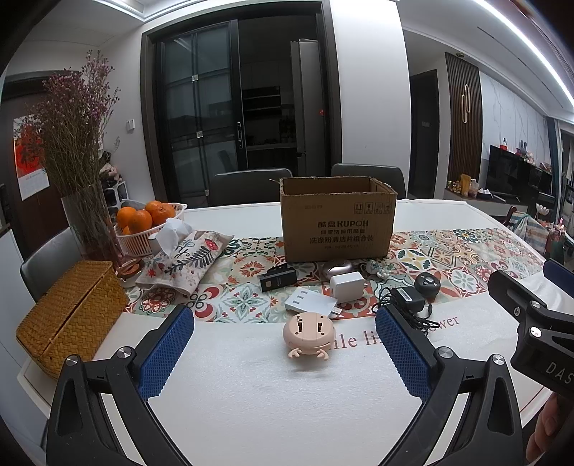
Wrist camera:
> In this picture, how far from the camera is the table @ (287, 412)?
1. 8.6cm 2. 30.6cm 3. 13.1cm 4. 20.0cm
4
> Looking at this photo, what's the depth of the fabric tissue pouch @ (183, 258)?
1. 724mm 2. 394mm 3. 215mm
2
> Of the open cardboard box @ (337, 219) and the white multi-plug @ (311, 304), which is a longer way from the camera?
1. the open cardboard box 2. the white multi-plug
1
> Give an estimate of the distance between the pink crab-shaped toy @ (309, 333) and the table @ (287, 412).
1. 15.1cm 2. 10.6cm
2
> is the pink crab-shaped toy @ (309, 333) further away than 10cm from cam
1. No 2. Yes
2
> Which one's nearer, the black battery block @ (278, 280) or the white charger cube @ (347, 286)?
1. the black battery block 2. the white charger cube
2
